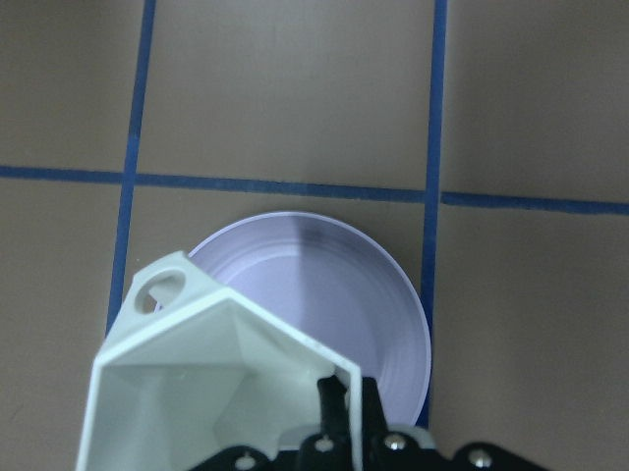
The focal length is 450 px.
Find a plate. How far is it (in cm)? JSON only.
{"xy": [364, 285], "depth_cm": 33.3}
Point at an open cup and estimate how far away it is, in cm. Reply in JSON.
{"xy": [198, 393], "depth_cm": 18.5}
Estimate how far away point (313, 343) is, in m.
0.156
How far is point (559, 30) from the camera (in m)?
0.352
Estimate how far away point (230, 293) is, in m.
0.174
